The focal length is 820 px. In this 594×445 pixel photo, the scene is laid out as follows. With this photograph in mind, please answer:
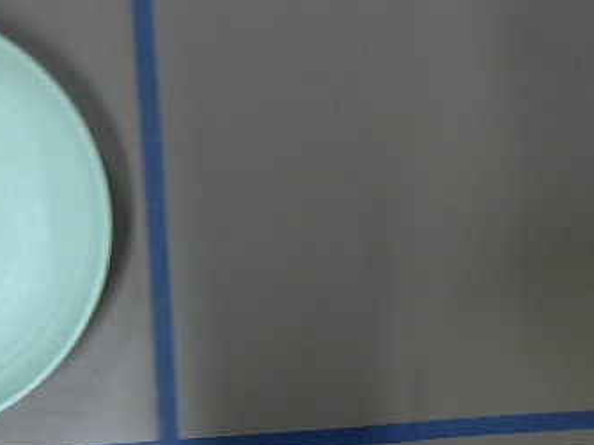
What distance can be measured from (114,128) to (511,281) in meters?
0.22

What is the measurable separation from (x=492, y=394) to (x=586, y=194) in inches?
4.68

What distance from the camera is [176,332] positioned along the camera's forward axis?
0.42 m

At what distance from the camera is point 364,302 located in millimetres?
423

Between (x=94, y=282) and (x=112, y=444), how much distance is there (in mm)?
86

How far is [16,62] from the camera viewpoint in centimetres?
39.7

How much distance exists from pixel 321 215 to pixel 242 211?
0.133ft

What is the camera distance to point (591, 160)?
431 mm

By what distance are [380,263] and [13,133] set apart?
19.0 cm

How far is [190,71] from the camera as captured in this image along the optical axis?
0.42 metres

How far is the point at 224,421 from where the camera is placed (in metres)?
0.42

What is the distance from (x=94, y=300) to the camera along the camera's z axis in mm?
391

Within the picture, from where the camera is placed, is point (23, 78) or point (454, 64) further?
point (454, 64)

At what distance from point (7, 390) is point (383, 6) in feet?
0.87

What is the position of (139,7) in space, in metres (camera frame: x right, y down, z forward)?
(-0.077, -0.105, 0.423)

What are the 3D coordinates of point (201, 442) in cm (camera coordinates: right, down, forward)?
(-4.9, 11.2, 41.7)

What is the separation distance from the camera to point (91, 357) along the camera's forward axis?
41.6 cm

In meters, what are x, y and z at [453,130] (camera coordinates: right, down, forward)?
(0.082, -0.048, 0.428)

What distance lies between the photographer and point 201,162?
42.2 centimetres
